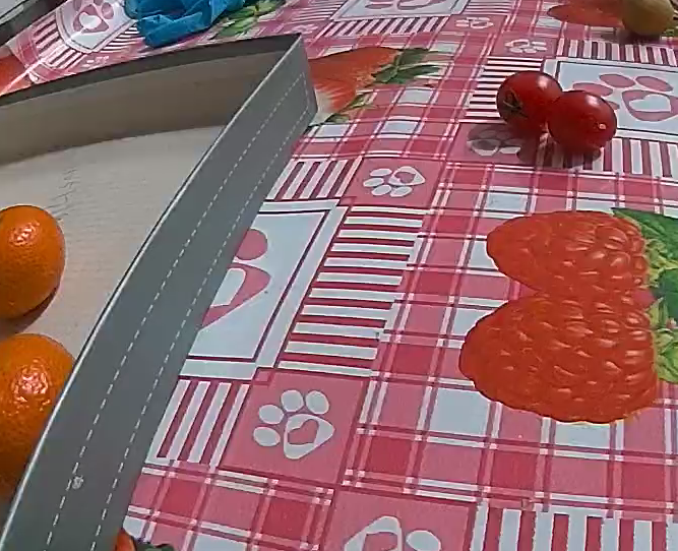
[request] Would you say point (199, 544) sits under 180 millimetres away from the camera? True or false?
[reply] true
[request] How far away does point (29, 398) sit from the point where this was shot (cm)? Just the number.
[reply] 12.8
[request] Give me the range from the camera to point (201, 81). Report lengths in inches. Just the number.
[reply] 10.1
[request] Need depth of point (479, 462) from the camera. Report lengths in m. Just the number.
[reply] 0.124
